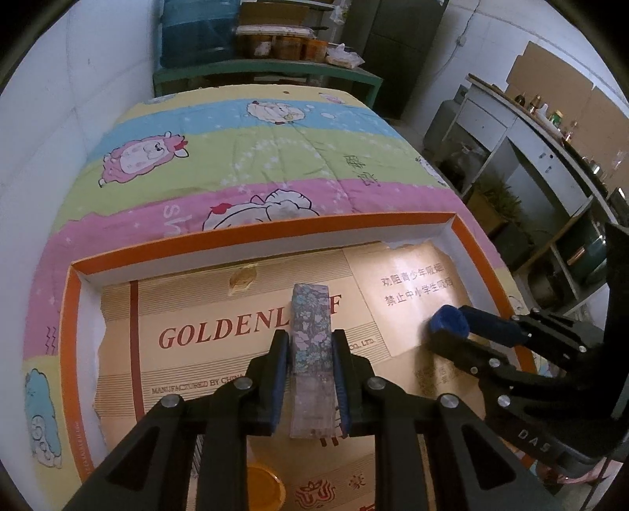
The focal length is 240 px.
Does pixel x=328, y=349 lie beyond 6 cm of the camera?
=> Yes
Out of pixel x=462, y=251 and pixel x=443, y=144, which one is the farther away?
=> Pixel x=443, y=144
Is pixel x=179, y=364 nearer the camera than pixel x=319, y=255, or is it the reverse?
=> Pixel x=179, y=364
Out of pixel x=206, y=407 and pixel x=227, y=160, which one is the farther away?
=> Pixel x=227, y=160
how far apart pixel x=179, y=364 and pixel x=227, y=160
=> 19.4 cm
